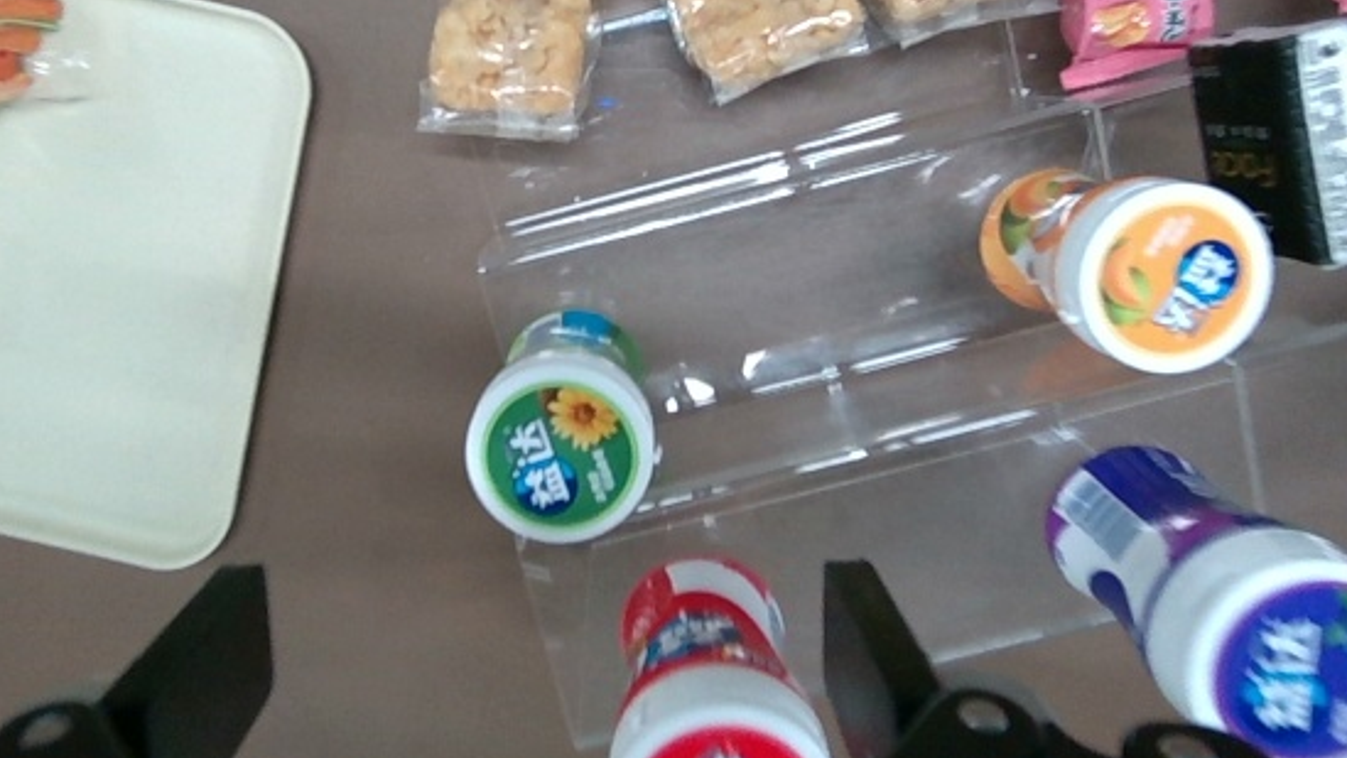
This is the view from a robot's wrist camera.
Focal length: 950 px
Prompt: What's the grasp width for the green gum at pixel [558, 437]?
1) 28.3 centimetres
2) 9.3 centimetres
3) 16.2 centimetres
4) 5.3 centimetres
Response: 4

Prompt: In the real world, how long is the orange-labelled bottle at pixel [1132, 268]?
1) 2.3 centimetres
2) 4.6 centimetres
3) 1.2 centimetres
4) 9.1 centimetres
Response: 4

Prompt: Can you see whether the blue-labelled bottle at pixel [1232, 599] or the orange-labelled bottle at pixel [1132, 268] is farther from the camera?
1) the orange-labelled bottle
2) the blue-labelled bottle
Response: 1

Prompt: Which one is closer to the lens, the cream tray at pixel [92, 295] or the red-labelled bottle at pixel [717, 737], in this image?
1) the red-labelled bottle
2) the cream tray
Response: 1

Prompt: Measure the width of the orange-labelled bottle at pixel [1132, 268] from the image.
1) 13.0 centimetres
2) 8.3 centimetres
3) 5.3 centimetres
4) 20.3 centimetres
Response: 3

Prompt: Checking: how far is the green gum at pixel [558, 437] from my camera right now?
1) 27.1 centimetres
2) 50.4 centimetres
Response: 1

